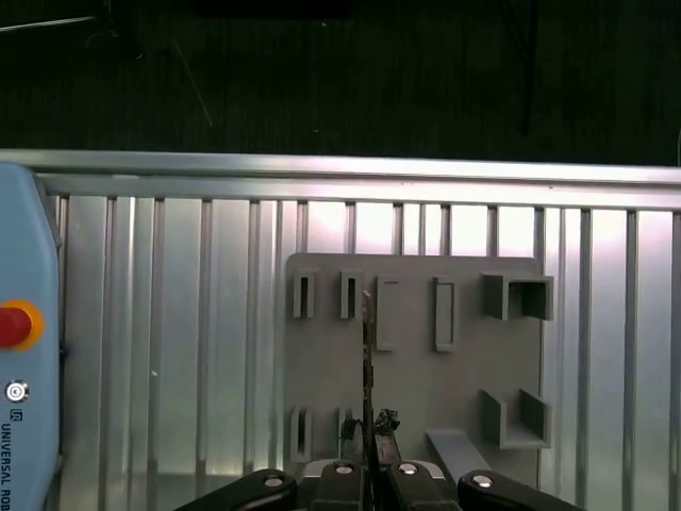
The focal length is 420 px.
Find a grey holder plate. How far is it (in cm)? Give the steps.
Location: (458, 350)
Edges: (287, 366), (540, 371)
Apparent size = sqrt((540 - 287)^2 + (371 - 366)^2) = 253 px
Physical size ≈ 20.7 cm
Distance from the camera = focal length * physical size / apparent size = 420 * 20.7 / 253 = 34.4 cm
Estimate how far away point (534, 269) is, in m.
0.346
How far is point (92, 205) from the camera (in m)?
0.345
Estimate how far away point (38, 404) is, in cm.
31.1
